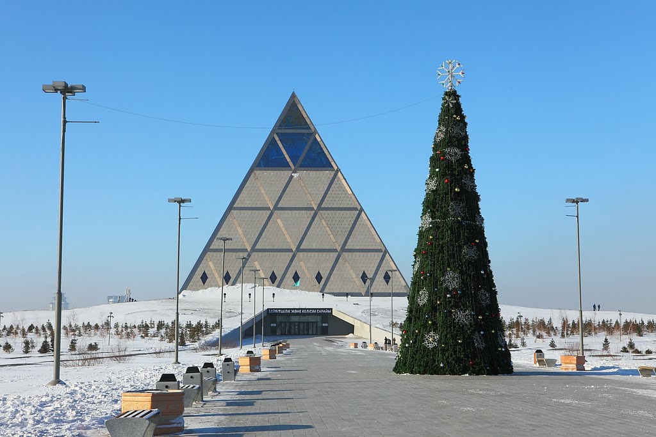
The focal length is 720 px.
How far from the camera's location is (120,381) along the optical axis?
19156 millimetres

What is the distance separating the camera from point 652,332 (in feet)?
197

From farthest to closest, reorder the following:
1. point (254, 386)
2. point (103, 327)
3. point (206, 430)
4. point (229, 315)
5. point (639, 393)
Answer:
point (229, 315) → point (103, 327) → point (254, 386) → point (639, 393) → point (206, 430)

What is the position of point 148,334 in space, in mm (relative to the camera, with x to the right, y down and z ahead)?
(-14935, 9691, 59906)

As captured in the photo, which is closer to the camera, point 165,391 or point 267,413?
point 165,391

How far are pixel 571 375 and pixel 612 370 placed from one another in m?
3.12

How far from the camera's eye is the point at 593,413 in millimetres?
12266

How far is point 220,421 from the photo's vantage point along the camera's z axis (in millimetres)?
11961

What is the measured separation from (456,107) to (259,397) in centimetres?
1178

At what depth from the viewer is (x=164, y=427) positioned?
1045cm

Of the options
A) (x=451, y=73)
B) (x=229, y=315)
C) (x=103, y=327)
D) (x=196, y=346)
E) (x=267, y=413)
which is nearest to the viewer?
(x=267, y=413)

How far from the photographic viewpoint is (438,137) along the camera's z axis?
23.3m

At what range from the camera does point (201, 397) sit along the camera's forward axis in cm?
1486

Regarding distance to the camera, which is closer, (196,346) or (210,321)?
(196,346)

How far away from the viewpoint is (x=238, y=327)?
221ft

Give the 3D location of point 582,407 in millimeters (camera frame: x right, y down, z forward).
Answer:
(4639, 3463, 13164)

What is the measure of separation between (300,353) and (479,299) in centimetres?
2268

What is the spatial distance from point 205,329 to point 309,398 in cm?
5090

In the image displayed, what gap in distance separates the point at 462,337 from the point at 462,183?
15.7ft

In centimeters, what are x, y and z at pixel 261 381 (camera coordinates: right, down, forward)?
(-201, 492, 2181)

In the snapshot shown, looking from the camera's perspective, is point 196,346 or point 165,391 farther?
point 196,346

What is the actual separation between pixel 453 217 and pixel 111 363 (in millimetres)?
17986

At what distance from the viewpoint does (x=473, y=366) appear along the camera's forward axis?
21406 millimetres
